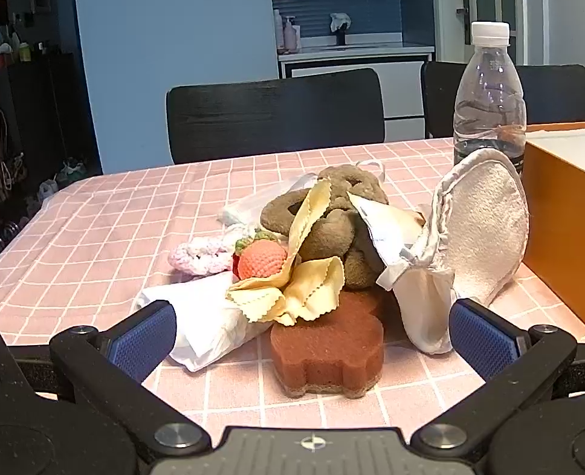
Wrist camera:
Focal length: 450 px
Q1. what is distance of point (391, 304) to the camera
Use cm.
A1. The z-distance from the camera to point (391, 304) is 37.6 cm.

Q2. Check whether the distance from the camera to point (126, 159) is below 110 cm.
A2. No.

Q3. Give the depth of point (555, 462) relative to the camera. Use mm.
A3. Along the camera's viewing axis, point (555, 462) is 50 mm out.

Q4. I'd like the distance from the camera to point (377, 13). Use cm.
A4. From where the picture was taken, point (377, 13) is about 241.0 cm away.

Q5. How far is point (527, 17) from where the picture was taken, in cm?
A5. Point (527, 17) is at a depth of 120.6 cm.

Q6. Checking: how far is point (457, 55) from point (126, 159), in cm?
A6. The real-world distance between point (457, 55) and point (126, 159) is approximately 172.9 cm.

